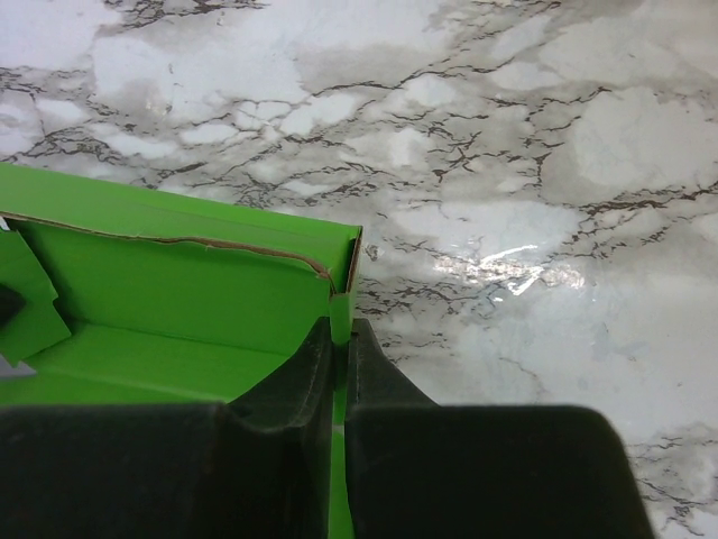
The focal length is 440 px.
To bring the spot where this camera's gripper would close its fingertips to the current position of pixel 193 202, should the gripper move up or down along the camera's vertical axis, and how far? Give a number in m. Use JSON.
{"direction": "up", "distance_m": 0.038}

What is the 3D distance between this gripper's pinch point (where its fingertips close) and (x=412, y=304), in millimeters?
41

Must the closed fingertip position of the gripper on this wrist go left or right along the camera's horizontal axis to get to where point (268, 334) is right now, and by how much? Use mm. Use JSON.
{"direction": "left", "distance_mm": 29}

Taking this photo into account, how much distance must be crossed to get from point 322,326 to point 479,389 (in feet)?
0.26

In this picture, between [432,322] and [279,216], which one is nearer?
[279,216]

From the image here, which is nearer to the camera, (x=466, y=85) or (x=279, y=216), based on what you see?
(x=279, y=216)

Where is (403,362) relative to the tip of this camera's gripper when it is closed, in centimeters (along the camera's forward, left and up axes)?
(3.0, -2.3, -1.7)

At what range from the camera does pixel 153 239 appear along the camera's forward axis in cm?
11.2

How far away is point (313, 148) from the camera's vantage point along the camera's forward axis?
0.18 metres

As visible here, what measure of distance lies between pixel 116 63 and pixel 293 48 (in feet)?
0.26

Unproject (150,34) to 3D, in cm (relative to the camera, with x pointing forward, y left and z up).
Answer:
(19.1, 9.2, 10.4)

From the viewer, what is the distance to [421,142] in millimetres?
183

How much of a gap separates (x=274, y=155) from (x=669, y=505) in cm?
21.2

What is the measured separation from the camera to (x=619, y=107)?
181mm

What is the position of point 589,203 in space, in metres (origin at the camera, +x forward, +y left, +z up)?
(0.179, -0.093, 0.028)

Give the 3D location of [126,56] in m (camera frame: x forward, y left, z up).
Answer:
(0.190, 0.103, 0.094)

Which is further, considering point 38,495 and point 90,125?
point 90,125

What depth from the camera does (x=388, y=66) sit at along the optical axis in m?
0.18

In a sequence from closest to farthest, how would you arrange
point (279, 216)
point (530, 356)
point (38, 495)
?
point (38, 495) < point (279, 216) < point (530, 356)

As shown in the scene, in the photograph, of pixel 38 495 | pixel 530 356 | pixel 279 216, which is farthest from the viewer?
pixel 530 356

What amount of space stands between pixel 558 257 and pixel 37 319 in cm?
20.1

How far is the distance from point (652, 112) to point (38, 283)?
0.810ft

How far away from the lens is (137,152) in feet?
0.62

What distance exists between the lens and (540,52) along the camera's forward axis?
18.3 centimetres

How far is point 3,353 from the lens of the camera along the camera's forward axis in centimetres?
15.8

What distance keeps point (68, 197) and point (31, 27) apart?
13.5 cm

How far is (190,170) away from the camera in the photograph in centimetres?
18.7
